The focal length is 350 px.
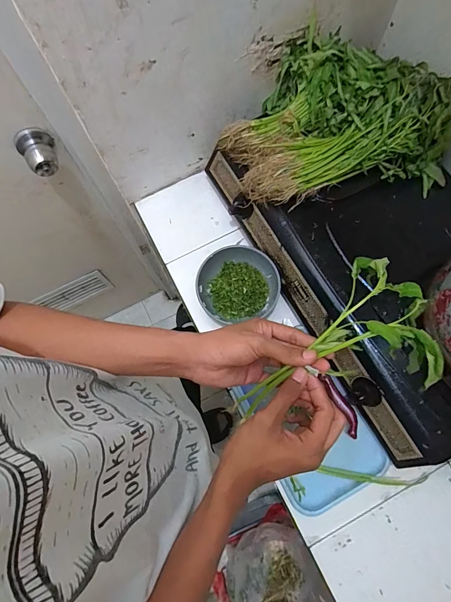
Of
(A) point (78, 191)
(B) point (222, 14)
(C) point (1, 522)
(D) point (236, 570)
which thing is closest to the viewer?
(C) point (1, 522)

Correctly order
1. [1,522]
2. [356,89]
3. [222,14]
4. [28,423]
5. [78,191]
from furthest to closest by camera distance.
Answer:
[78,191] → [356,89] → [222,14] → [28,423] → [1,522]

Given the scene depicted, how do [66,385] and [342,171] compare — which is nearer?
[66,385]

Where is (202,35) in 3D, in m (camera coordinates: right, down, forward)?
(-0.036, -0.403, 0.530)

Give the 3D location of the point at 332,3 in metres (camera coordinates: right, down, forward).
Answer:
(0.181, -0.505, 0.592)

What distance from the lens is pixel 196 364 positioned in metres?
0.372

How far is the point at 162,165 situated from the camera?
735 mm

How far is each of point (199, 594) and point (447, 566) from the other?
1.708ft

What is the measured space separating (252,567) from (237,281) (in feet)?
2.308

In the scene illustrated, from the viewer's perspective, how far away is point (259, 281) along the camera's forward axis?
0.706 metres

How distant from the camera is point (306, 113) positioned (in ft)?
2.026

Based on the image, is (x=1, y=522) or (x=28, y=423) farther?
(x=28, y=423)

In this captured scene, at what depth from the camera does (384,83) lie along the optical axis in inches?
23.97

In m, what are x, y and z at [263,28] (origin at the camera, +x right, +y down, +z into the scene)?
(0.061, -0.444, 0.568)

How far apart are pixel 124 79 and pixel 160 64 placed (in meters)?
0.061

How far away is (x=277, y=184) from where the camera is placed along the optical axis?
59.8 cm

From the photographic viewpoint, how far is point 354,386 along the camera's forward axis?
0.606m

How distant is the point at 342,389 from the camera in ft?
2.127

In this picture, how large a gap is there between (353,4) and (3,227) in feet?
2.837

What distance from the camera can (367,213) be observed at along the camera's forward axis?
641 mm

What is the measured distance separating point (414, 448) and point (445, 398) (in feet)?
0.312

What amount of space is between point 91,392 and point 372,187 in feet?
1.930

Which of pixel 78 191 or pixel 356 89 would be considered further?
pixel 78 191
